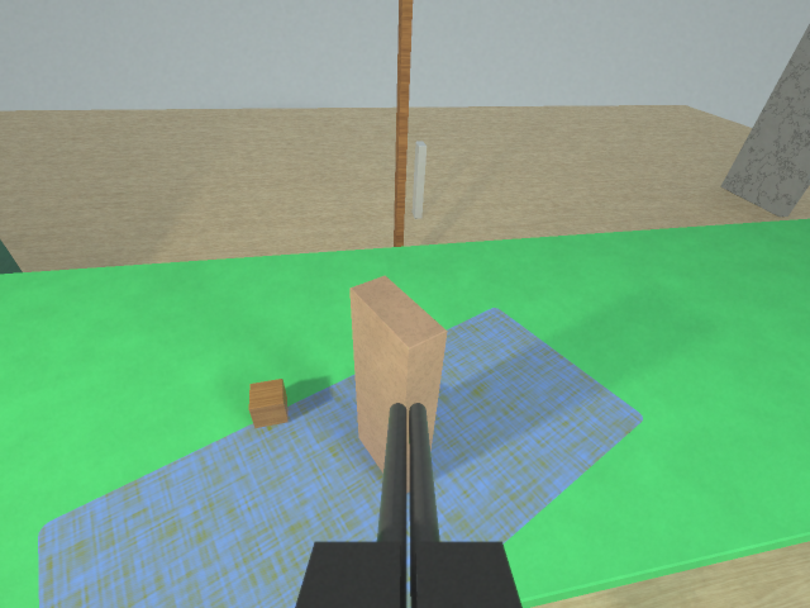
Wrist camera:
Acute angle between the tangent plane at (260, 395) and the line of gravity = 90 degrees
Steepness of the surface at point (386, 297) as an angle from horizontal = 0 degrees
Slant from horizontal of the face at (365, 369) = 90 degrees
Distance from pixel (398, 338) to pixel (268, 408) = 24.7 centimetres
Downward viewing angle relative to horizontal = 39 degrees
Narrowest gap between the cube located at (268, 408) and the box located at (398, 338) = 8.9 centimetres
